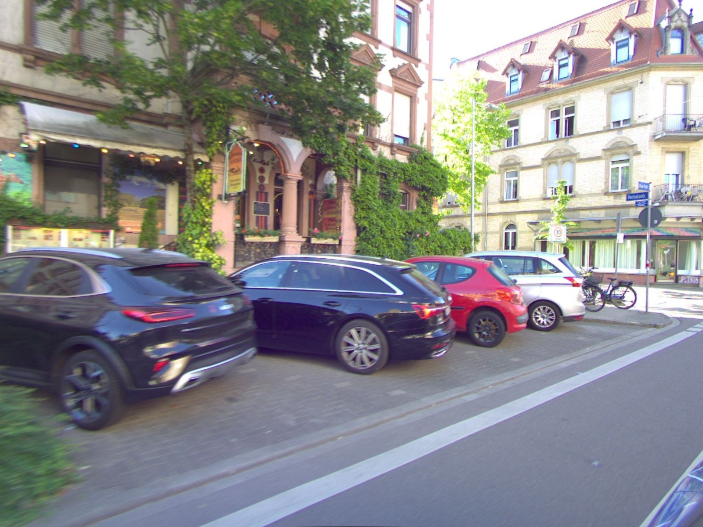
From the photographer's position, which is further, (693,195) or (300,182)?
(693,195)

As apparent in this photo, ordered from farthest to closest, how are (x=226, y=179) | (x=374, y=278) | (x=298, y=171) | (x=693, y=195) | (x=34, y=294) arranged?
(x=693, y=195), (x=298, y=171), (x=226, y=179), (x=374, y=278), (x=34, y=294)

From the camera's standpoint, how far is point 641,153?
25.3 m

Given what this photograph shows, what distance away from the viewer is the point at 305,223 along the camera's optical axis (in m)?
14.1

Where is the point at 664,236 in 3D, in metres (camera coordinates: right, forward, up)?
(17.89, 24.90, 1.51)

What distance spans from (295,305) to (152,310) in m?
2.32

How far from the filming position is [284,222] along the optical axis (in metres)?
11.6

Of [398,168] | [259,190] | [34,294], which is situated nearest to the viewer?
[34,294]

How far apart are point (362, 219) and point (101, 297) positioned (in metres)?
9.49

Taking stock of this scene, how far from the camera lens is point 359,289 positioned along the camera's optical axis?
5766 millimetres

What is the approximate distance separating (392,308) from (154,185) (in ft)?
27.5

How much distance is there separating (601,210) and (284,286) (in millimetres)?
26854

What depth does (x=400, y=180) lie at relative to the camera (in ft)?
56.1

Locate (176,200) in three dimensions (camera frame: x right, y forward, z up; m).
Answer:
(-4.59, 11.40, 1.58)

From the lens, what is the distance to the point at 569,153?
2837 centimetres

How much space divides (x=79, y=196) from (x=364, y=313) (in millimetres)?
8534

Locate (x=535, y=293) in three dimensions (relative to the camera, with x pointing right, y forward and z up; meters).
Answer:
(3.92, 9.29, -0.61)

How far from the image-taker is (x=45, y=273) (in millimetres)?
4110

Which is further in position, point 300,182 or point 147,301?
point 300,182

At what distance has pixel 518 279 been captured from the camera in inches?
315

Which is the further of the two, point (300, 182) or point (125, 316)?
point (300, 182)

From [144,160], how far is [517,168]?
92.3 ft

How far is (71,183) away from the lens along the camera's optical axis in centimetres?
1028
